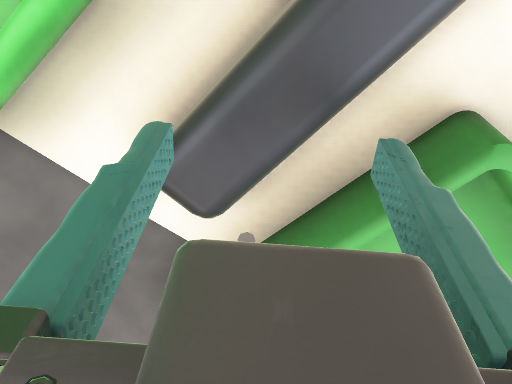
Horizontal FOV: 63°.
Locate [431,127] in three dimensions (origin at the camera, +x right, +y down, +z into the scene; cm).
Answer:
(9.5, -3.5, 22.4)

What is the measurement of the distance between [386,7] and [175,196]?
5.07 inches

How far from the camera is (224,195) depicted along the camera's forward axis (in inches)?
8.30

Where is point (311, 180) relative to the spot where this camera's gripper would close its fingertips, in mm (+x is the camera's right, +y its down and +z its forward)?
(25, 10, 76)

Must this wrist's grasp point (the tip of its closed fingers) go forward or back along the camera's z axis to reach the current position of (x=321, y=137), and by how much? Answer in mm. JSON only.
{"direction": "forward", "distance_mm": 62}

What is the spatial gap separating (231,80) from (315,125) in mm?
43

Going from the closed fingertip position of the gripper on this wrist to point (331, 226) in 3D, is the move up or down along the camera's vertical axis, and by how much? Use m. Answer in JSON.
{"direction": "down", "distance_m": 0.036}

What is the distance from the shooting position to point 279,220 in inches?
10.23

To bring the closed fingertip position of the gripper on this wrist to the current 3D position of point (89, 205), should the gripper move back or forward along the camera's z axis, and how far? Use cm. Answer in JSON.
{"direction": "back", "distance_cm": 5.8}

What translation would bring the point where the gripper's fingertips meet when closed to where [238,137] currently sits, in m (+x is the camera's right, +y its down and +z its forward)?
(-0.015, -0.008, 0.025)

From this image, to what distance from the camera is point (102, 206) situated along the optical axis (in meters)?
0.110

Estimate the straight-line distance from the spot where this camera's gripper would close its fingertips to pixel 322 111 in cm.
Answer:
3.5

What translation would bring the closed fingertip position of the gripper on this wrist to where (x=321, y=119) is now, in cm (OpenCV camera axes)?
(2.3, -1.6, 2.2)

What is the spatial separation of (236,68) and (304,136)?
4.4cm

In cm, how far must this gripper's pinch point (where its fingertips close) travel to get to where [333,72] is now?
4.3

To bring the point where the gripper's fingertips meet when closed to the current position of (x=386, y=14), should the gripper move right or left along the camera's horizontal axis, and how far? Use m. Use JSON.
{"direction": "right", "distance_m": 0.044}

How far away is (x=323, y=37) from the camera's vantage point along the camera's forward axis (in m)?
0.169

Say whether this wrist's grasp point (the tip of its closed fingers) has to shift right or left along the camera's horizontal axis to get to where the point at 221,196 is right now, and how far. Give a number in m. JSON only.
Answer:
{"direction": "left", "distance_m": 0.025}

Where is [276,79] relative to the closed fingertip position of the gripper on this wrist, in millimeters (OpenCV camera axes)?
(2, -31, 11)

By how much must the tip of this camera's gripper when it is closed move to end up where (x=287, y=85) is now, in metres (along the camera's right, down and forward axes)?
(0.006, -0.029, 0.012)
